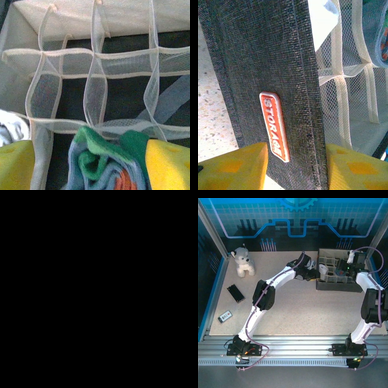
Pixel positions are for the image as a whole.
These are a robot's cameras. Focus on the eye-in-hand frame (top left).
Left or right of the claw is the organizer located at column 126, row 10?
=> Right, no doubt.
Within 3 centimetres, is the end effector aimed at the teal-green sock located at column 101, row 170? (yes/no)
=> no
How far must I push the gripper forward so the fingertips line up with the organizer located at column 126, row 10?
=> Roughly 6.8 inches ahead of the tips.
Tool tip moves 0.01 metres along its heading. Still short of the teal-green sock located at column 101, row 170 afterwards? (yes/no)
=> yes
